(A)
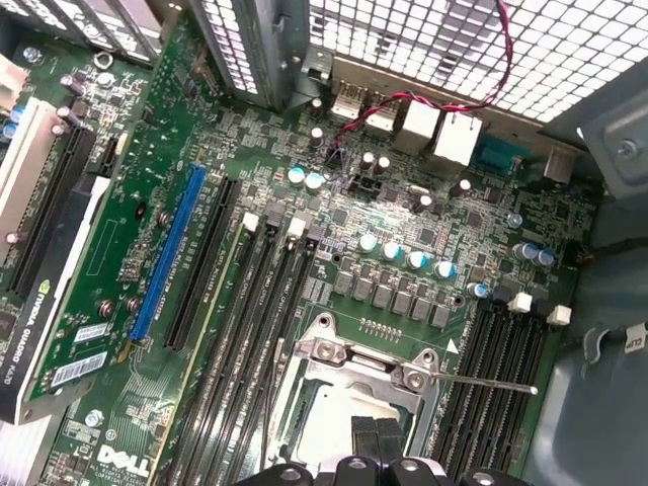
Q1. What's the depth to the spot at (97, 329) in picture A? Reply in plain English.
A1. The spot at (97, 329) in picture A is at a depth of 15.7 centimetres.

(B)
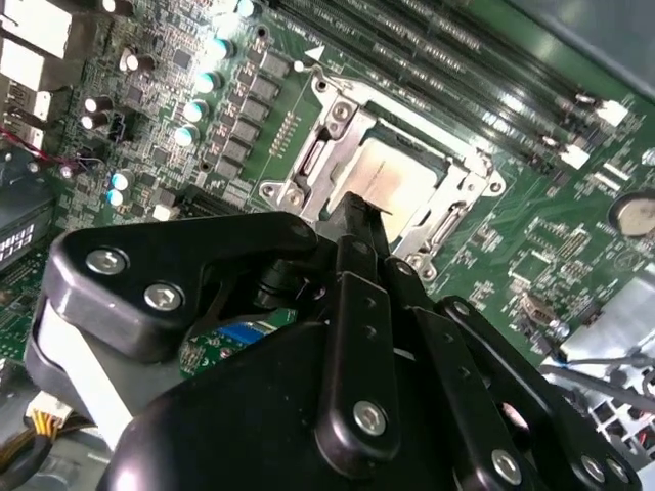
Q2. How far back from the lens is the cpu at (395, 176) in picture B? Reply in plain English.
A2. The estimated depth of the cpu at (395, 176) in picture B from the camera is 18.5 centimetres.

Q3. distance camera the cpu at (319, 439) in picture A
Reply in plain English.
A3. The z-distance from the camera to the cpu at (319, 439) in picture A is 19.2 centimetres.

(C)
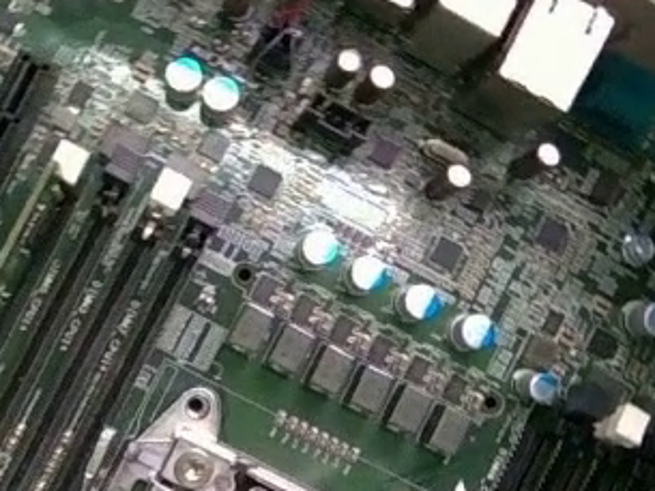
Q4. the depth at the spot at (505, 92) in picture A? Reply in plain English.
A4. Looking through the camera, the spot at (505, 92) in picture A is about 16.5 centimetres away.

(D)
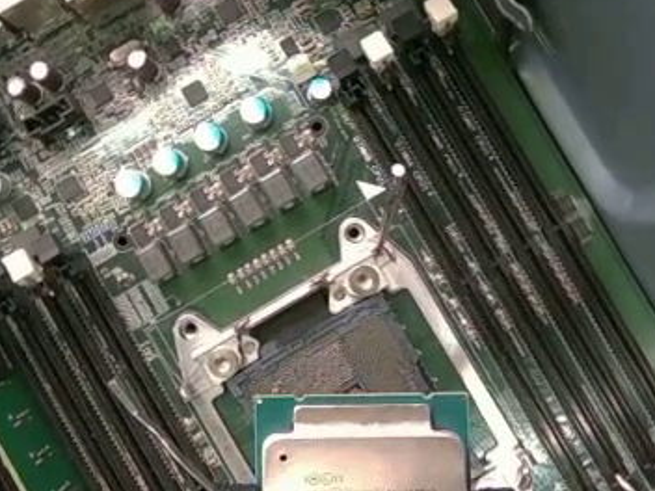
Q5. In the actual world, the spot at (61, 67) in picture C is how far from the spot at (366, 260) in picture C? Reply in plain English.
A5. The estimated distance from the spot at (366, 260) in picture C to the spot at (61, 67) in picture C is 8.3 centimetres.

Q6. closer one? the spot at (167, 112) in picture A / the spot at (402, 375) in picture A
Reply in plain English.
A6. Looking at the spot at (167, 112) in picture A and the spot at (402, 375) in picture A, what sits nearer the lens is the spot at (167, 112) in picture A.

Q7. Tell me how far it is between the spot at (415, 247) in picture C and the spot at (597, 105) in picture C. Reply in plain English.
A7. The Euclidean distance from the spot at (415, 247) in picture C to the spot at (597, 105) in picture C measures 5.3 centimetres.

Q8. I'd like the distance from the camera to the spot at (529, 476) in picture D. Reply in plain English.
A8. Along the camera's viewing axis, the spot at (529, 476) in picture D is 21.5 centimetres out.

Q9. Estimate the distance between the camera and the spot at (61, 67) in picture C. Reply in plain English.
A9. The distance from the camera to the spot at (61, 67) in picture C is 19.4 centimetres.

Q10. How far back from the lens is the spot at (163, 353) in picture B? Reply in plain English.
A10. The range from the camera to the spot at (163, 353) in picture B is 7.3 centimetres.

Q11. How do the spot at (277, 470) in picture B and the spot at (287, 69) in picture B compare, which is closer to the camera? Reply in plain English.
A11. Comparing the spot at (277, 470) in picture B and the spot at (287, 69) in picture B, the smaller distance from the camera belongs to the spot at (277, 470) in picture B.

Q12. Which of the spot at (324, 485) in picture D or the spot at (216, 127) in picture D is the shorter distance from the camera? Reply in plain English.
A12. Of the two, the spot at (324, 485) in picture D and the spot at (216, 127) in picture D, the one nearest the camera is the spot at (324, 485) in picture D.

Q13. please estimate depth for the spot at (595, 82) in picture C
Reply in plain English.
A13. The z-distance from the camera to the spot at (595, 82) in picture C is 20.9 centimetres.

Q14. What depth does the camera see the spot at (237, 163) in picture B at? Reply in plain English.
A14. The distance from the camera to the spot at (237, 163) in picture B comes out to 19.0 centimetres.

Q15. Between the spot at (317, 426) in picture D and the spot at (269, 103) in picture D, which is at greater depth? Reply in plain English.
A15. Of the two, the spot at (317, 426) in picture D and the spot at (269, 103) in picture D, the farther is the spot at (269, 103) in picture D.

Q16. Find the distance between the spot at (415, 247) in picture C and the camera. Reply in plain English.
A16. Along the camera's viewing axis, the spot at (415, 247) in picture C is 20.6 centimetres out.

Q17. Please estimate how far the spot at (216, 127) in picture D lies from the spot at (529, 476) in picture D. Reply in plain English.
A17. The distance of the spot at (216, 127) in picture D from the spot at (529, 476) in picture D is about 13.3 centimetres.

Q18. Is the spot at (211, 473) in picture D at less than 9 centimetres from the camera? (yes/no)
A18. no

